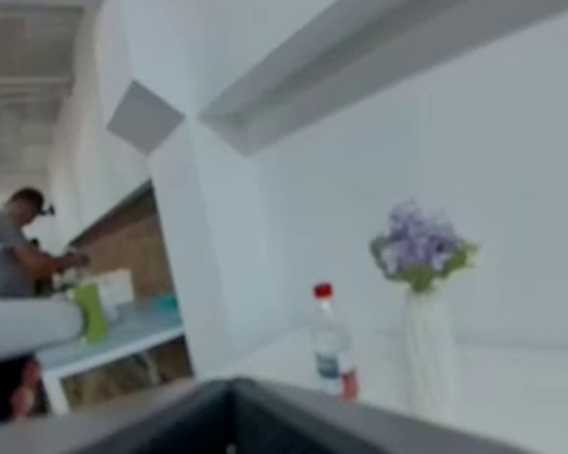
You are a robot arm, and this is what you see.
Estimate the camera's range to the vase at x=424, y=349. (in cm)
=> 40.2 cm
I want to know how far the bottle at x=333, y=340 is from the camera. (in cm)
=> 48.9 cm
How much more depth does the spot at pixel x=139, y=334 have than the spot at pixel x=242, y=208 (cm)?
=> 24.8 cm
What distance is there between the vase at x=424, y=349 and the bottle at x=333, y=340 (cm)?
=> 13.8 cm
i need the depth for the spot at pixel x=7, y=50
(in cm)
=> 217.3 cm
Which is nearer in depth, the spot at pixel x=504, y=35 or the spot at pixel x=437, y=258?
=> The spot at pixel x=437, y=258
